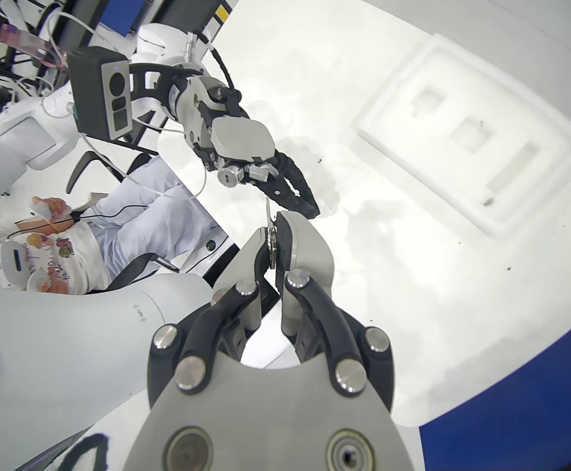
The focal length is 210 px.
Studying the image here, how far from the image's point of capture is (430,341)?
0.393 meters

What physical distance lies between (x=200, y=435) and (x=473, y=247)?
0.486 m

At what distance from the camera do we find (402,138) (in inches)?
14.57

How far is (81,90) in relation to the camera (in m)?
0.155

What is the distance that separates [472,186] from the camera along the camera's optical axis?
1.099ft

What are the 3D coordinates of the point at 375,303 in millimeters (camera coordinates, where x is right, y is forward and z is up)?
(199, 432, -157)

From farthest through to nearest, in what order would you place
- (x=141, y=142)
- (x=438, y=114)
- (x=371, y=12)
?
(x=141, y=142), (x=371, y=12), (x=438, y=114)

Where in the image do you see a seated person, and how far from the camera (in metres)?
(67, 241), 0.688 metres

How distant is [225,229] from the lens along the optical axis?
0.571m

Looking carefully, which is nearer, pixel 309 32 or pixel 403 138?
pixel 403 138

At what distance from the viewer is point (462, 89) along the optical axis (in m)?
0.330

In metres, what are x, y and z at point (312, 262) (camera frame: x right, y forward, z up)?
(0.015, 0.098, -0.017)

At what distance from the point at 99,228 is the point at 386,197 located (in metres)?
0.941

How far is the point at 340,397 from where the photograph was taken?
53mm

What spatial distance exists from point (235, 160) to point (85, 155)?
0.967 m

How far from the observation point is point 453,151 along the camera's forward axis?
0.343 meters

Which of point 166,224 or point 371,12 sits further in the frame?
point 166,224

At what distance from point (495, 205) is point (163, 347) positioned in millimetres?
475
